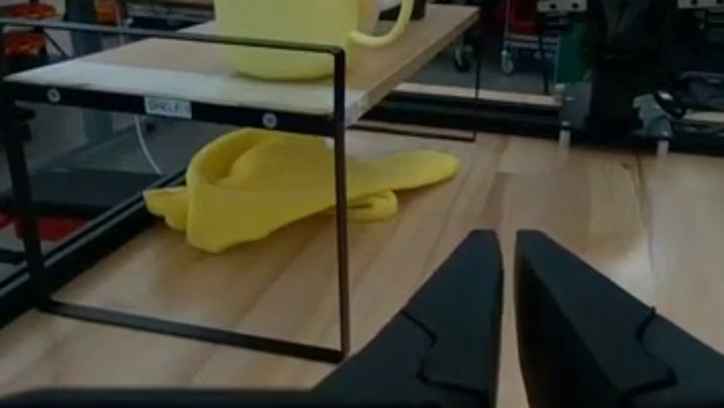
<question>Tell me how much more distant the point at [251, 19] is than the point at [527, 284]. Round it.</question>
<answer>11 inches</answer>
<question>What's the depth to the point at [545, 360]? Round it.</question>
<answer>3 inches</answer>
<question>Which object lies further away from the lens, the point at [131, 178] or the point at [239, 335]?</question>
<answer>the point at [131, 178]</answer>
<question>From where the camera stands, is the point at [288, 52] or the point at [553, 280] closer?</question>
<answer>the point at [553, 280]</answer>
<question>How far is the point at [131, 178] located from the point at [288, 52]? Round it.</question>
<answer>65 inches</answer>
